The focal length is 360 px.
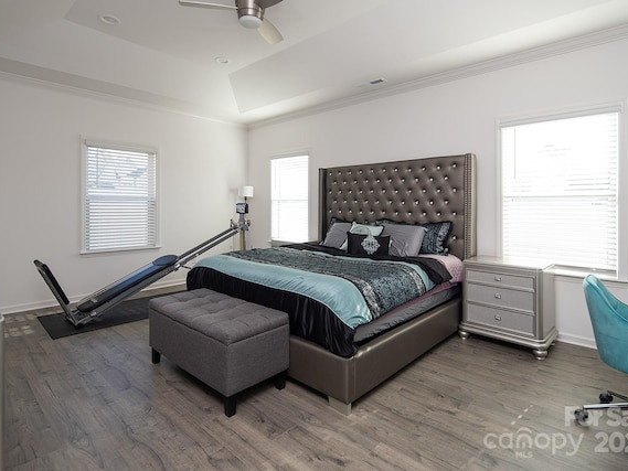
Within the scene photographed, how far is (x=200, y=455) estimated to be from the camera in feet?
6.30

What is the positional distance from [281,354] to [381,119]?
3.43 m

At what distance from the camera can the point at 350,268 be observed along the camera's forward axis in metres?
3.05

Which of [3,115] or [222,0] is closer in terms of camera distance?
[222,0]

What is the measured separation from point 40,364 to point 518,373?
12.7ft

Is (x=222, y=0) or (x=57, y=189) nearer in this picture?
(x=222, y=0)

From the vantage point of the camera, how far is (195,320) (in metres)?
2.49

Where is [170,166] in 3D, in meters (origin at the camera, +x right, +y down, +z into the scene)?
(-2.26, -1.10, 5.76)

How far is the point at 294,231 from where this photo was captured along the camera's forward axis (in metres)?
6.08

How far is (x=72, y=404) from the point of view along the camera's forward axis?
2.44 meters

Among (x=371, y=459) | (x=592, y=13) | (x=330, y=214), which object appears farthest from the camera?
(x=330, y=214)

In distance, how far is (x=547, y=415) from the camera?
7.30 ft

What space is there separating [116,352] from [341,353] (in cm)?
223

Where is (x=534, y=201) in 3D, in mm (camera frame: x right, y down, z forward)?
(2223, -345, 3556)

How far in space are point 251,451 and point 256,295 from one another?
1.17 m

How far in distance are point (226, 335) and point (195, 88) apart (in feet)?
13.2

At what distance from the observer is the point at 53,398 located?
2515 mm

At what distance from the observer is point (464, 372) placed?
111 inches

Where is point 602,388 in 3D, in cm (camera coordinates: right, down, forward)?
(206, 110, 252)

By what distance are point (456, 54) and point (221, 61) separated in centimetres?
276

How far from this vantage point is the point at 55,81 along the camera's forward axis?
451 cm

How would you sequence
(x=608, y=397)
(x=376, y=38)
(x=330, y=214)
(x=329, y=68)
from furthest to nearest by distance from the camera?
(x=330, y=214), (x=329, y=68), (x=376, y=38), (x=608, y=397)

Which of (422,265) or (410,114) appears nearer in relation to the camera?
(422,265)
